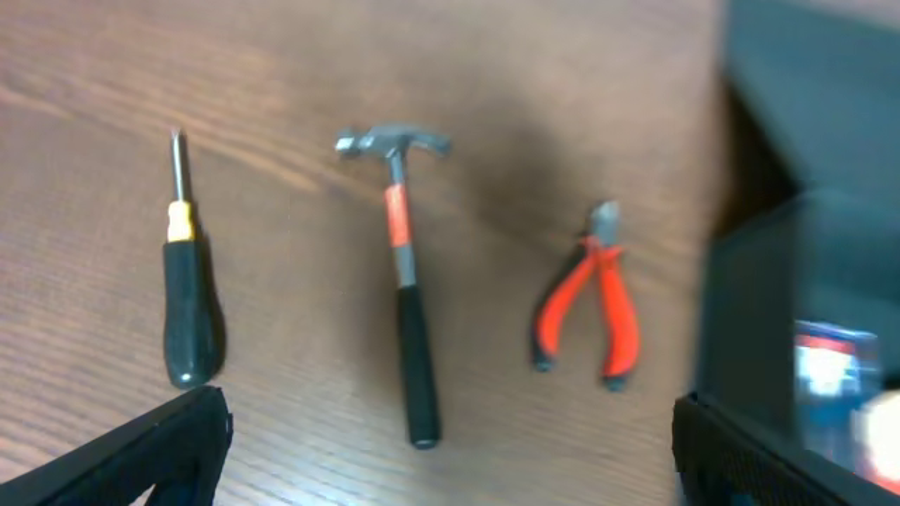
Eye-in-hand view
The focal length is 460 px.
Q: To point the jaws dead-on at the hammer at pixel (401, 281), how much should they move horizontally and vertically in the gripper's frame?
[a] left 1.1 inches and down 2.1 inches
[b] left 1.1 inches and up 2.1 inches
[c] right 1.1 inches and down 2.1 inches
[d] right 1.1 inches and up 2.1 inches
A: [a]
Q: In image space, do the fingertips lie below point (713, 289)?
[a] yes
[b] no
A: [a]
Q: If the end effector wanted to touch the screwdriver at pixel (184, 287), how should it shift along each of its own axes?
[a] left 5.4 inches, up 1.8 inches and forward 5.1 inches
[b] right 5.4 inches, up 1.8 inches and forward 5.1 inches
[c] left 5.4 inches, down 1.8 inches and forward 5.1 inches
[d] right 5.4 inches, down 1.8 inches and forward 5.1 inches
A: [c]
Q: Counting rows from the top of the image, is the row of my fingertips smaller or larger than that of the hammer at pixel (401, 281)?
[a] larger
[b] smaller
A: [a]
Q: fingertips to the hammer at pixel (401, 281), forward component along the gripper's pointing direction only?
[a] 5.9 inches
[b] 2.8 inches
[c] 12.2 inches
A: [a]
